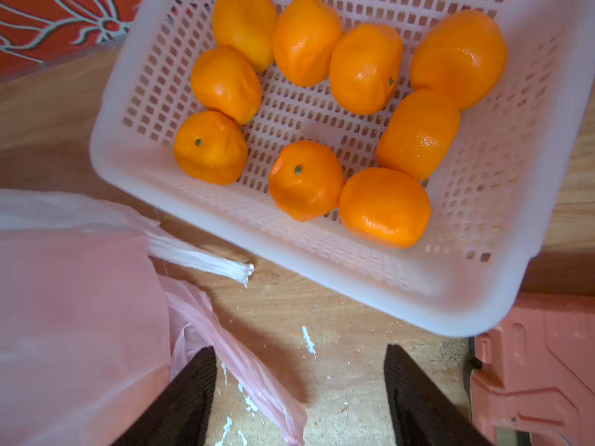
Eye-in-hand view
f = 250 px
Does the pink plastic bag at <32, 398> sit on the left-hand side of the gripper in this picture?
yes
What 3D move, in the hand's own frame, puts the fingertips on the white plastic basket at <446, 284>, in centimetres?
right by 10, down by 3 and forward by 8
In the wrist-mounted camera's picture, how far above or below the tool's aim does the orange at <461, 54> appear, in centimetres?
up by 11
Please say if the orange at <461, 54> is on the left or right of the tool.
right
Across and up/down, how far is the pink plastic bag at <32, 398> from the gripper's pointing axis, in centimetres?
left by 17 and down by 8
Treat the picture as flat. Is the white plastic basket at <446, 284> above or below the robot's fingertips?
above
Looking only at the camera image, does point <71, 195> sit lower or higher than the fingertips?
higher
